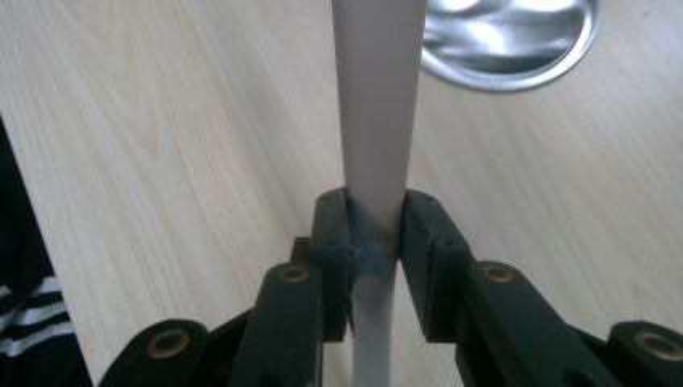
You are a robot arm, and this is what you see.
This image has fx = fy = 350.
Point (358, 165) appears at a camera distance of 8.3cm.
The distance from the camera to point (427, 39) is 20.1cm.
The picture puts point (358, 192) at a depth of 8.8cm.
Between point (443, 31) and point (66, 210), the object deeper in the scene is point (443, 31).
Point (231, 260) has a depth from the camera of 17.0cm.
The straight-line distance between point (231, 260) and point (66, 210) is 8.3cm.
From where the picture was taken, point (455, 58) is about 20.0cm away.
